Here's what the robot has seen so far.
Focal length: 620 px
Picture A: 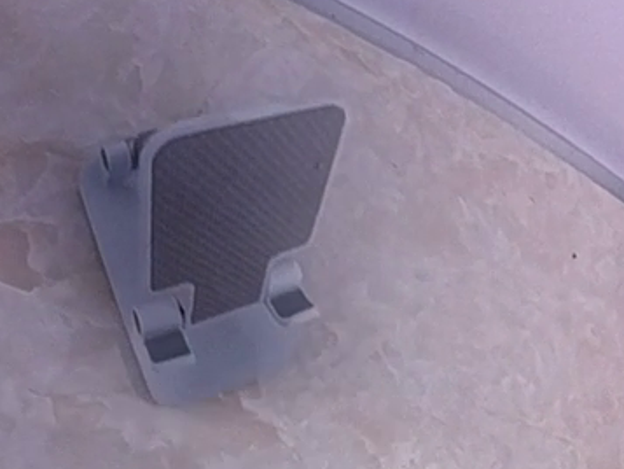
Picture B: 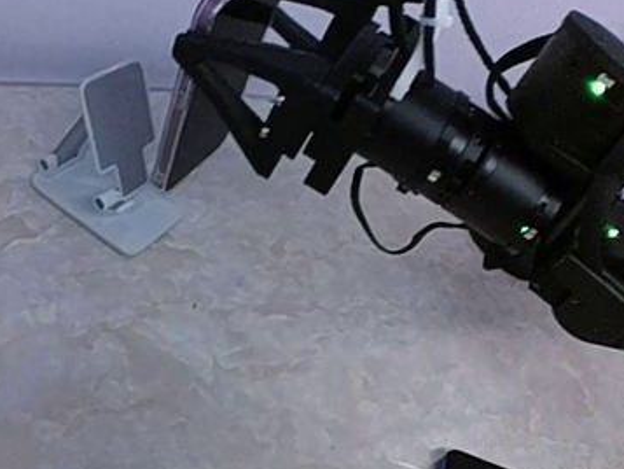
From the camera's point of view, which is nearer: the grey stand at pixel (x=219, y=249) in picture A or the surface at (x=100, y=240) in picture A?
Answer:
The grey stand at pixel (x=219, y=249) in picture A
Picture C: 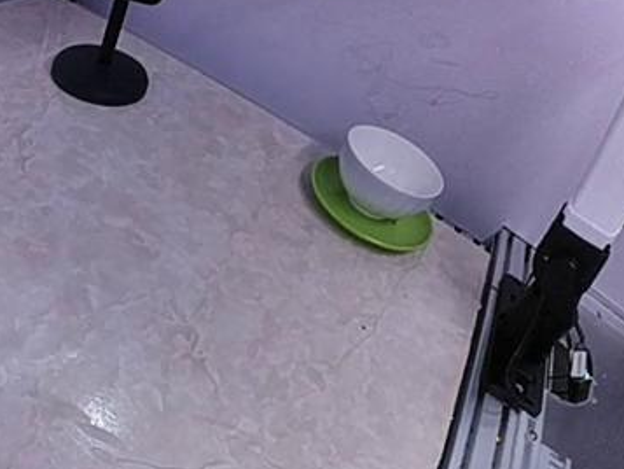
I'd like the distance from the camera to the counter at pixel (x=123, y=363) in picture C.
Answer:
Approx. 40.7 cm
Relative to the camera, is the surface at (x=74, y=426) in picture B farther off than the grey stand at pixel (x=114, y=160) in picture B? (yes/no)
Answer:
No
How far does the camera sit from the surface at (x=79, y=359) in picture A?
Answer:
Approx. 23.2 cm
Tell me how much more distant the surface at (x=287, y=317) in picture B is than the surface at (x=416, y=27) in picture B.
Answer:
Approx. 17.6 cm
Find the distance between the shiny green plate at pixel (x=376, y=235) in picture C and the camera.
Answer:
Approx. 63.5 cm
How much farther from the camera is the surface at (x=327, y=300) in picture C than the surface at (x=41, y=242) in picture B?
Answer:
13.5 cm
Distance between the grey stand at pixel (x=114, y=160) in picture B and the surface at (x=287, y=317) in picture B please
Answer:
Approx. 16.9 cm
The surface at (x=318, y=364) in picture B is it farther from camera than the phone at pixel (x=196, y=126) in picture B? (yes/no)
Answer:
Yes
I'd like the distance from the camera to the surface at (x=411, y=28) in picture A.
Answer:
Approx. 37.0 cm
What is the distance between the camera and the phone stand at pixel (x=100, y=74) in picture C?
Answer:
Approx. 63.7 cm
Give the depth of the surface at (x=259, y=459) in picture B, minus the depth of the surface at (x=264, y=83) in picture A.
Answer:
5.6 cm
